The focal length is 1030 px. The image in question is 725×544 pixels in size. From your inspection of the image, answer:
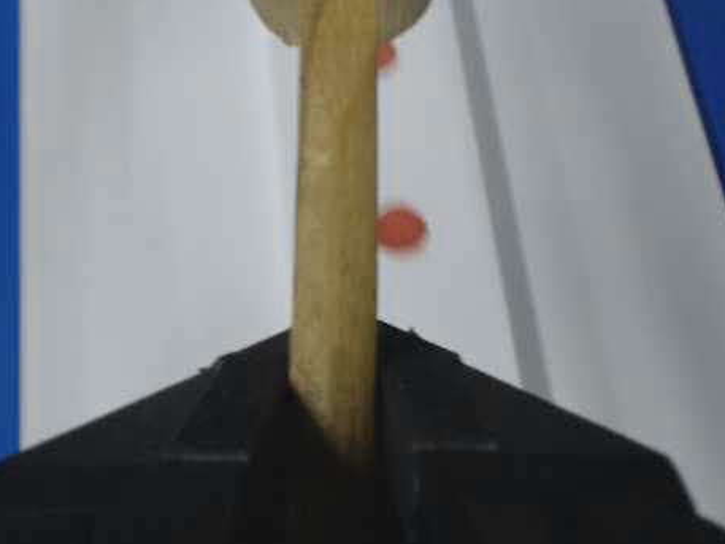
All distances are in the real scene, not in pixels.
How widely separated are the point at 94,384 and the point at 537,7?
20.2 cm

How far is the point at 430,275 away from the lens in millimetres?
310

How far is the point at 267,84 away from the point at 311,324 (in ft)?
0.796

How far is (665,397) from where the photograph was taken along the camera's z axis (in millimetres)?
311

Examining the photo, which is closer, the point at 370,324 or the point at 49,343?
the point at 370,324

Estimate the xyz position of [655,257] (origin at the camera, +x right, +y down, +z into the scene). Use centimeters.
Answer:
(9.3, -0.5, 33.0)

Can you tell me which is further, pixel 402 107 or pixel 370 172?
pixel 402 107

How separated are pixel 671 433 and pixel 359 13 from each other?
0.219m

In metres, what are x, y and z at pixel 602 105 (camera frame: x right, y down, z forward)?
(0.081, -0.057, 0.353)

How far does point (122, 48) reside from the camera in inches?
13.88

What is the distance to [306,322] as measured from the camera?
119 mm

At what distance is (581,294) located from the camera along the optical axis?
1.060 ft

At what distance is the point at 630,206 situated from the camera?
0.337 meters

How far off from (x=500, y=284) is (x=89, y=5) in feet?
0.570

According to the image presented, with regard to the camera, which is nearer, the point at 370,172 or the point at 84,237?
the point at 370,172

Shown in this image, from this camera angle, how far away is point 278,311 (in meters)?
0.315

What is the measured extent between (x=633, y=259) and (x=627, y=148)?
0.041 meters

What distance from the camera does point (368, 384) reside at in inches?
4.68

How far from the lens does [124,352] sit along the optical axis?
0.307 m

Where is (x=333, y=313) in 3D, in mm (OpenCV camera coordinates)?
(-3, 5, 118)

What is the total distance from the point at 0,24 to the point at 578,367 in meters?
0.223
